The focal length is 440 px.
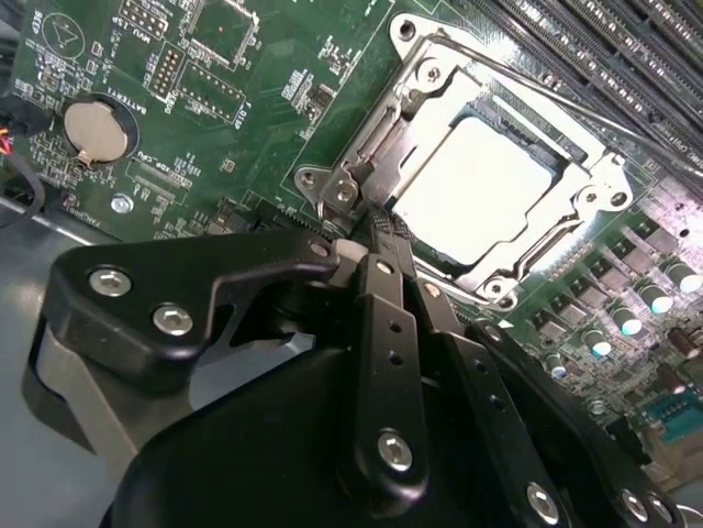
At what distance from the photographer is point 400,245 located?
0.442ft

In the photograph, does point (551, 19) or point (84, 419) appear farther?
point (551, 19)

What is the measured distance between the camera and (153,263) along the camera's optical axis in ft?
0.260

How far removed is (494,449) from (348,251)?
6.6cm

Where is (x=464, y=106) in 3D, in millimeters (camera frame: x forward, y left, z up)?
(132, -35, 47)

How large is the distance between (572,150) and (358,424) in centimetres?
12.3

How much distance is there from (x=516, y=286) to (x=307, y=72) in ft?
0.369

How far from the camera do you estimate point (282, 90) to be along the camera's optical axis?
0.449 ft

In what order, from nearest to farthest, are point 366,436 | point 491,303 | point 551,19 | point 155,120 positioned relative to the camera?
point 366,436
point 551,19
point 155,120
point 491,303

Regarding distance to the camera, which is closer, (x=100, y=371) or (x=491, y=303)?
(x=100, y=371)

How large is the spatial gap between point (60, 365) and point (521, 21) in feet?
0.455

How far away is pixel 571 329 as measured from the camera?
7.30 inches

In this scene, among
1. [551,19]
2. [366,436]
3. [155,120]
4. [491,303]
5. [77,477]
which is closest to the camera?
[366,436]

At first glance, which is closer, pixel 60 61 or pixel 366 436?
pixel 366 436

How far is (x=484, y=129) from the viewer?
0.437 ft

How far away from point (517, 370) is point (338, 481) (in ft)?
0.200

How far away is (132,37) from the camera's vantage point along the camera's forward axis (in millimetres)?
130

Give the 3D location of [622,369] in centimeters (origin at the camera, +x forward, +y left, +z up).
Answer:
(19.7, -12.4, -4.9)

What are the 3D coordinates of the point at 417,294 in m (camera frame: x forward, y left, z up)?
(0.118, -0.018, -0.009)

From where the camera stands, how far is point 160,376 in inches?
2.63

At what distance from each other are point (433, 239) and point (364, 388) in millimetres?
92

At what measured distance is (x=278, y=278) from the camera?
9.7 cm

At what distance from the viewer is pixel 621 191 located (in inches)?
5.90
